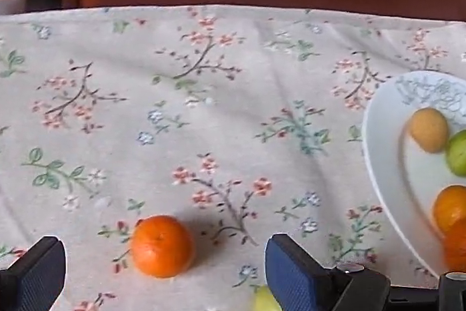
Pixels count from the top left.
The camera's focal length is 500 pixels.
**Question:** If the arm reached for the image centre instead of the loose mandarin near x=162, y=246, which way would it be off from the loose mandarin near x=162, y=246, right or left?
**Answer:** right

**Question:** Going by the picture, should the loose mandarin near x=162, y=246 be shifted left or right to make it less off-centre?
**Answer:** right

